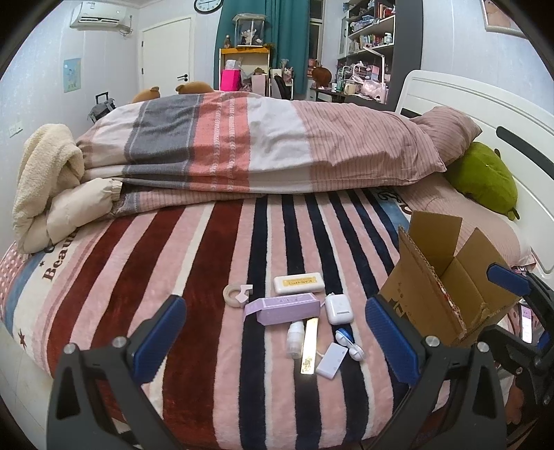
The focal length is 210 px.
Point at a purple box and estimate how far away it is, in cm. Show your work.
Position in the image: (287, 308)
Endpoints: (243, 314), (320, 305)
Span in pixels = sqrt((320 - 243)^2 + (314 - 305)^2) = 78 px
Physical span: about 11.3 cm
Depth = focal length * physical span / span in pixels = 210 * 11.3 / 78 = 30.4 cm
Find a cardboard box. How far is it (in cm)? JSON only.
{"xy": [445, 293], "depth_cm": 14.3}
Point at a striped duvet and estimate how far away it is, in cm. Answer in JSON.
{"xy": [228, 386], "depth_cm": 21.6}
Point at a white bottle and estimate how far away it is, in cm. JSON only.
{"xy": [295, 336], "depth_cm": 27.0}
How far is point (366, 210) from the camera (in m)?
0.56
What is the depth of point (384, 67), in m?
1.15
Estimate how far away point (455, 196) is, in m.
0.52
